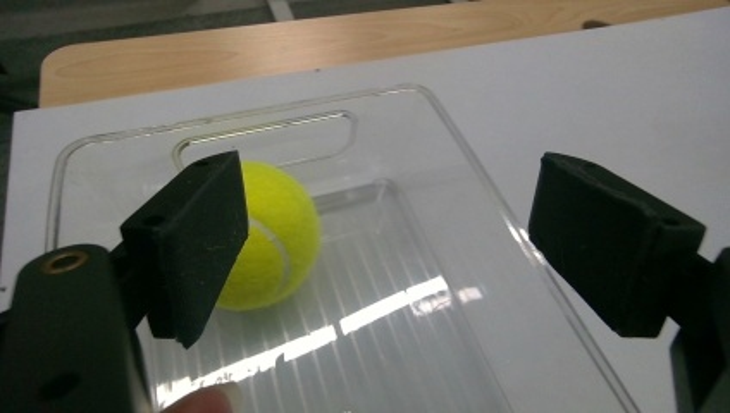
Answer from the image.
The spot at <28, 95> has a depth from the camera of 114.6 cm.
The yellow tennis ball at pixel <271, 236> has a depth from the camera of 14.9 cm.
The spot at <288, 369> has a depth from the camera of 17.1 cm.
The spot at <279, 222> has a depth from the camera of 15.0 cm.
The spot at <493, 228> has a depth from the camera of 23.1 cm.
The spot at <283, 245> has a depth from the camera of 15.1 cm.
